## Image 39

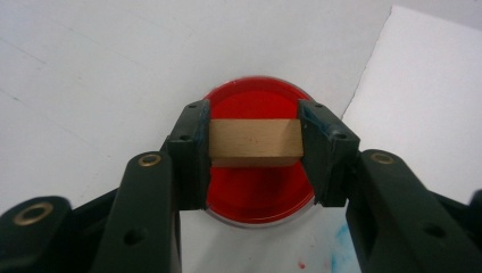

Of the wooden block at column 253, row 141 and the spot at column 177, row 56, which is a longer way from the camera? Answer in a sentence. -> It's the spot at column 177, row 56.
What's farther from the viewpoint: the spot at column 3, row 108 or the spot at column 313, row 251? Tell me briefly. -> The spot at column 3, row 108.
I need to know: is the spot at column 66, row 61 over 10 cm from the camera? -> Yes.
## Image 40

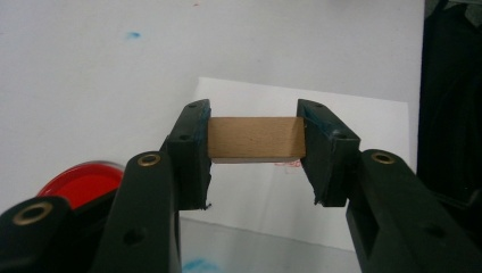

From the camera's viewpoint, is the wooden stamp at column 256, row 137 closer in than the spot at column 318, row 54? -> Yes.
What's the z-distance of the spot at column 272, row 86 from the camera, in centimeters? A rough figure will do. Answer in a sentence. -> The spot at column 272, row 86 sits about 18 cm away.
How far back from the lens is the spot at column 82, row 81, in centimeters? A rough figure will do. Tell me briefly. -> Roughly 20 cm from the viewpoint.
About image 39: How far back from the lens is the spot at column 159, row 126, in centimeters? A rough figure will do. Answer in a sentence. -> I'd estimate 15 cm.
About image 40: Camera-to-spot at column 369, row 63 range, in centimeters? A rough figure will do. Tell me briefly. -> Close to 18 cm.
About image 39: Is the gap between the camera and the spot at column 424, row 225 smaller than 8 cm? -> Yes.
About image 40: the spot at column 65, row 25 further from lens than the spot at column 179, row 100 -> Yes.
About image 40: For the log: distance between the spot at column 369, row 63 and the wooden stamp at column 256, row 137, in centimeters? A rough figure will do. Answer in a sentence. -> I get 13 cm.
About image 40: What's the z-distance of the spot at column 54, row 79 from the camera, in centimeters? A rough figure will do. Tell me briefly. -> Around 20 cm.
